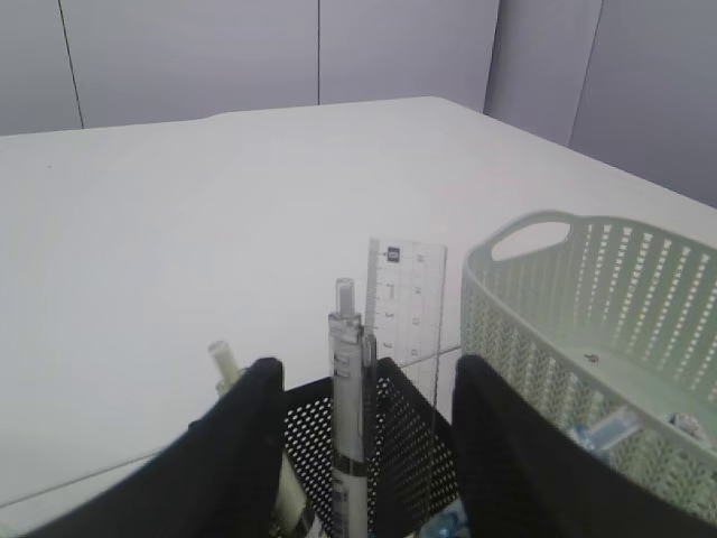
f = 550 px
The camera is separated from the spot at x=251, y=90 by 974 millimeters.
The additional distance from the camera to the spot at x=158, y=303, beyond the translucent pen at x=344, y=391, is 229 millimeters.
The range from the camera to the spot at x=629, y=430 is 209 millimeters.
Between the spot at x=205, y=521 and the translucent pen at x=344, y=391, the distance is 111 millimeters.
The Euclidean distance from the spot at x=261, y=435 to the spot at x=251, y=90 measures 947 millimeters.
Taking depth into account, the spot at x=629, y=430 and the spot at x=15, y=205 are 547 millimeters apart.
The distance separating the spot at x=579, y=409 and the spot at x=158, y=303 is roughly 297 millimeters.
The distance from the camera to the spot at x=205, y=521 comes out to 66 millimeters.
